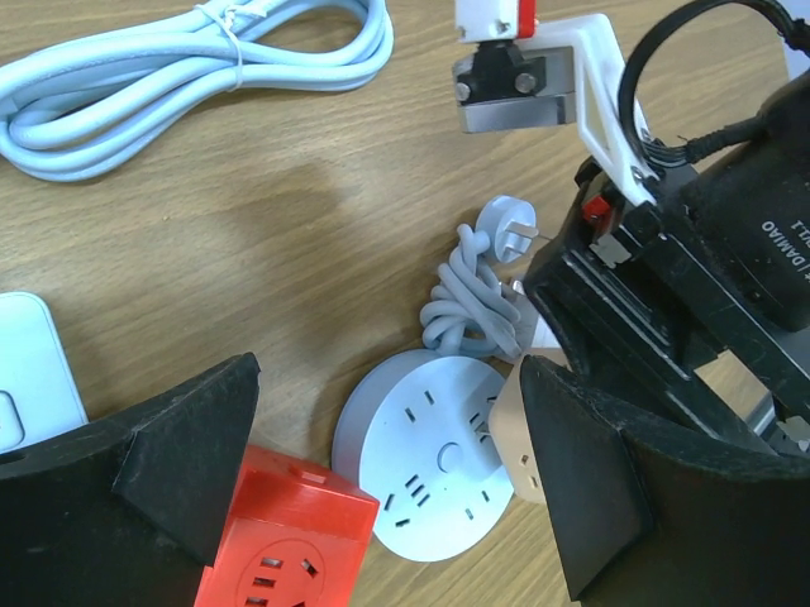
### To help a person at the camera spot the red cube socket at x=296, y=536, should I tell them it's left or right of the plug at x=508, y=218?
Left.

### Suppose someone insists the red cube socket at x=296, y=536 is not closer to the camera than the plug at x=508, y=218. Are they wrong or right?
Wrong.

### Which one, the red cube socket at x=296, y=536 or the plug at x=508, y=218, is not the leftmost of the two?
The plug.

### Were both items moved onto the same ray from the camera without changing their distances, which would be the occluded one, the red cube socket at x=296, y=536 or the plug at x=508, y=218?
The plug.

